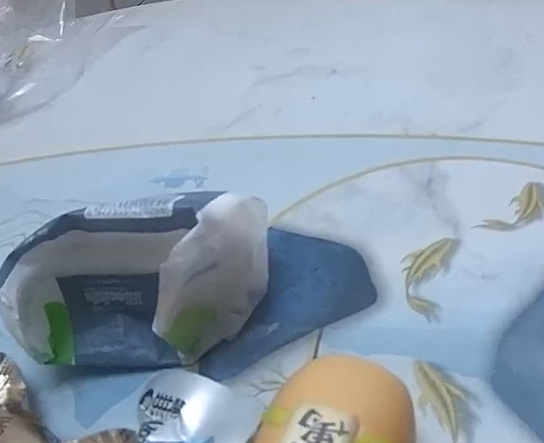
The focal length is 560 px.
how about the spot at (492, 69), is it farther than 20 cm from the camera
yes
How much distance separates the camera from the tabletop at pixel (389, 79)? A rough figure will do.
39 cm
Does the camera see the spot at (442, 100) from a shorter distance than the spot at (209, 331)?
no
